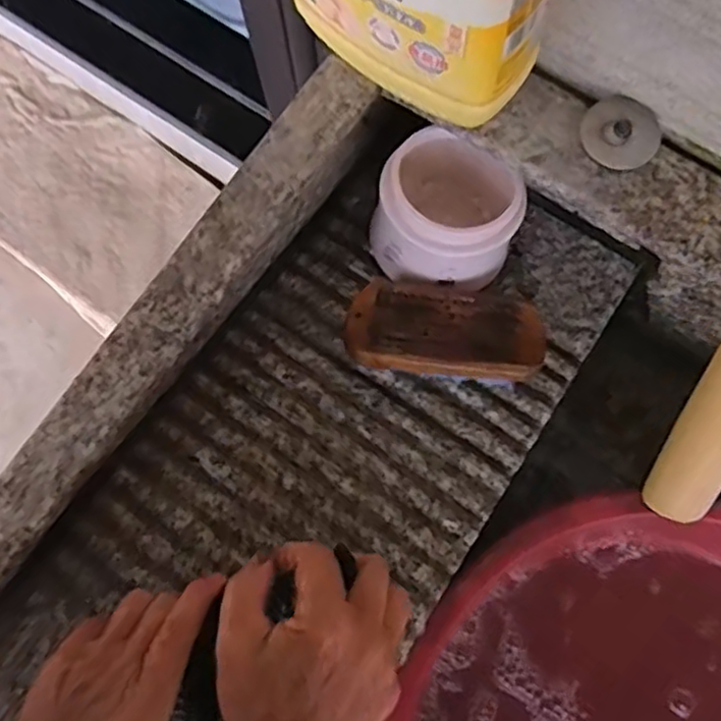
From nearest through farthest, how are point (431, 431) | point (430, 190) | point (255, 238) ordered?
point (255, 238)
point (431, 431)
point (430, 190)

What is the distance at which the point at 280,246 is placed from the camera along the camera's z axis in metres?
0.506

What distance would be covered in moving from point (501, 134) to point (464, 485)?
22.4 cm

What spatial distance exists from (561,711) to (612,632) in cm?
6.7

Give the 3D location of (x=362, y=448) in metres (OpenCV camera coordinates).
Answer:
(0.001, 0.058, 0.471)

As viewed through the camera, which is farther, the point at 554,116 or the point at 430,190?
the point at 430,190

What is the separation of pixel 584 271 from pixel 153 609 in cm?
37.2

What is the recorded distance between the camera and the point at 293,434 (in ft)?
1.565

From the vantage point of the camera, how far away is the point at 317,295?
514 mm

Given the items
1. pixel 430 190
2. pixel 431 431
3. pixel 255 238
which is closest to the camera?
pixel 255 238

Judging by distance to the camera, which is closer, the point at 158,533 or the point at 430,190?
the point at 158,533

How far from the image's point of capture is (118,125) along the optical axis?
1.182 metres

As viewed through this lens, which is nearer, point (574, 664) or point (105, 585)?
point (105, 585)

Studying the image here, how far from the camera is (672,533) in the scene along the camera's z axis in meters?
0.535

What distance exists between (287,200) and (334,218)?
0.314 ft

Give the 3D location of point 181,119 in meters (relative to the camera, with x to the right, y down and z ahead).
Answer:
(-0.267, -0.359, 1.063)

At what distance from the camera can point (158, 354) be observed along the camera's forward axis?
1.351 ft

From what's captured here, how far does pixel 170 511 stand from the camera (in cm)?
45.0

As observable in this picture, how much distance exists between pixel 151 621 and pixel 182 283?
18.7 centimetres

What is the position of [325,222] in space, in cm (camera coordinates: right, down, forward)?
(-2.6, -10.3, 53.0)

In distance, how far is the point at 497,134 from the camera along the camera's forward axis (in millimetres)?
446

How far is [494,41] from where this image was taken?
13.77 inches

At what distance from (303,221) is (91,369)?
188 millimetres
